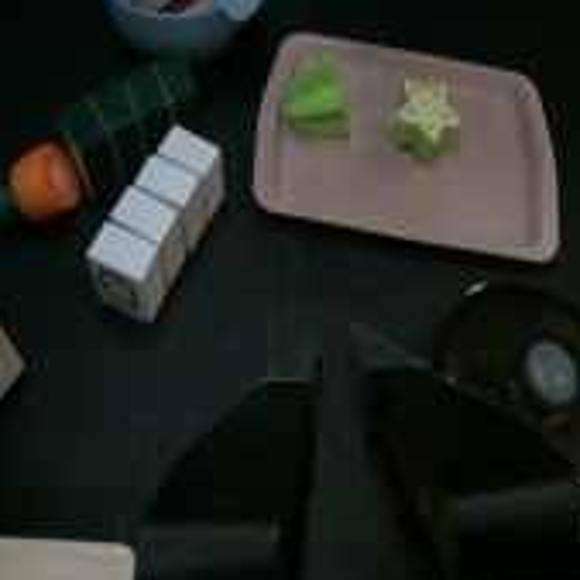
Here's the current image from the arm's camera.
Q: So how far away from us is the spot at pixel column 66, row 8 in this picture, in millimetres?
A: 445 mm
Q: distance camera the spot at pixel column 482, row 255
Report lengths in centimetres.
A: 35.1 cm
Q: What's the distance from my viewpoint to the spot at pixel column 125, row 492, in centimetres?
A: 28.7 cm
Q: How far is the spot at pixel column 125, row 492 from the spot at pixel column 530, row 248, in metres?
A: 0.266 m
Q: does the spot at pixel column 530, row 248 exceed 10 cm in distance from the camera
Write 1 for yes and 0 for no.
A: 1
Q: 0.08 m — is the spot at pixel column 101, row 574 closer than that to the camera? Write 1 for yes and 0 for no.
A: 0
